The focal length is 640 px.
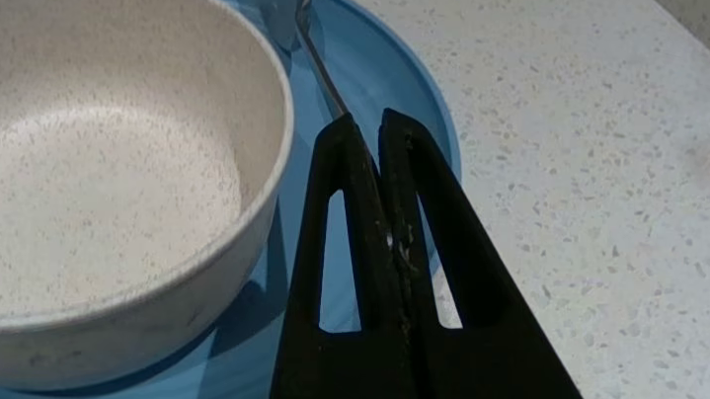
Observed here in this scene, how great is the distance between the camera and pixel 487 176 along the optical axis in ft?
0.789

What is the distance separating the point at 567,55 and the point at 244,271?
0.684 ft

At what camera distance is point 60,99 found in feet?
0.692

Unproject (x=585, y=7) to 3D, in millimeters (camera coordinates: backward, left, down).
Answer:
(-331, -119, -101)

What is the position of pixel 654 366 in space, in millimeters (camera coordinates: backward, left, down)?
(-200, -91, 51)

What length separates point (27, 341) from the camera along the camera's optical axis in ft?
0.395

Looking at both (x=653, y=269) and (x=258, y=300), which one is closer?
(x=258, y=300)

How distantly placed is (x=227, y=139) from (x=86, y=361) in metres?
0.093

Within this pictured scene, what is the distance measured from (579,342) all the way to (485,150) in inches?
3.21

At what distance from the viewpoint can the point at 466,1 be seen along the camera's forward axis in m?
0.317

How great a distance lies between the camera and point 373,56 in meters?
0.235

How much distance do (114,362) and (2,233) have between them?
7.1 centimetres

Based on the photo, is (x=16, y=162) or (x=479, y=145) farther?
(x=479, y=145)

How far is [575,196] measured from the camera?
24.2 cm

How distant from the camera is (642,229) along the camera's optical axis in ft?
0.775

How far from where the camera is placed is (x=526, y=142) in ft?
0.841

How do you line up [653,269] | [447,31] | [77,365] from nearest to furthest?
1. [77,365]
2. [653,269]
3. [447,31]
